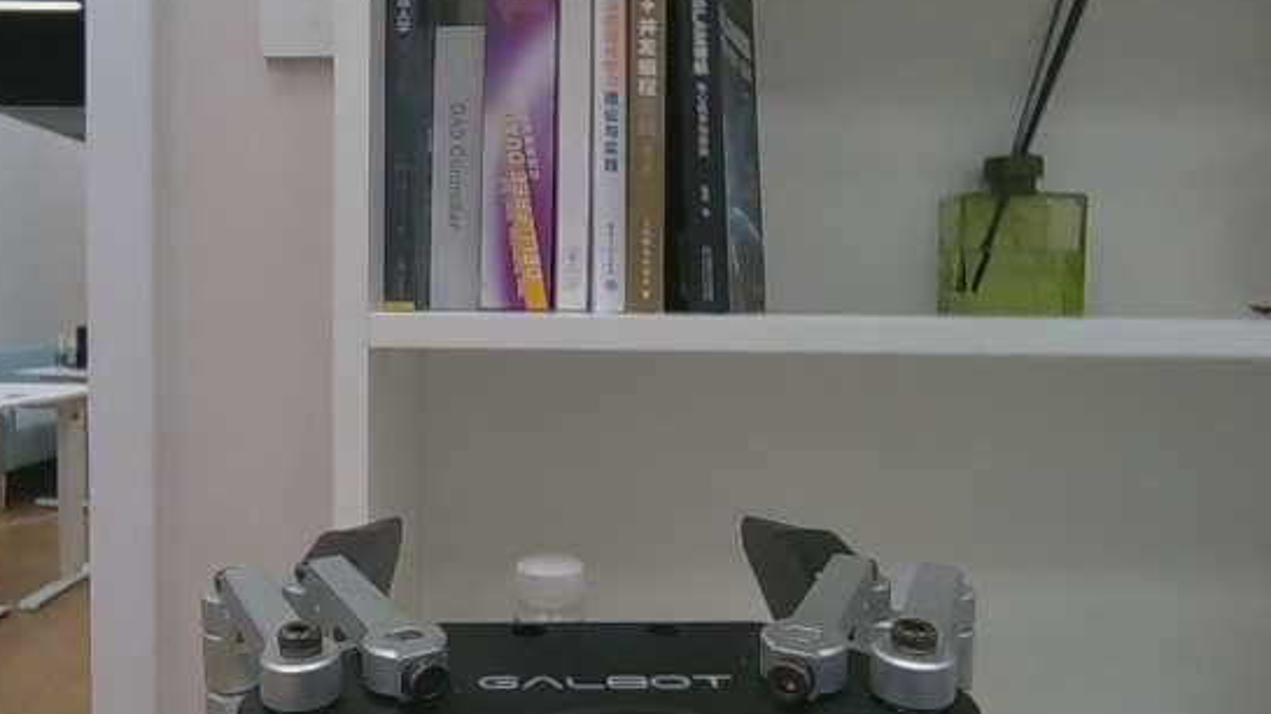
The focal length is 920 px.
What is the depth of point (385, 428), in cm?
53.7
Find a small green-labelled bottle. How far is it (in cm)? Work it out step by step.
Position in the image: (1015, 262)
Opposite edges: (942, 233), (1086, 236)
Size in pixels = √((1086 - 942)² + (236 - 233)²) = 144 px
Actual size ≈ 10.0 cm
Depth = focal length · actual size / size in pixels = 920 · 10.0 / 144 = 63.9 cm
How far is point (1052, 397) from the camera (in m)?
0.714
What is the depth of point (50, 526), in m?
4.275
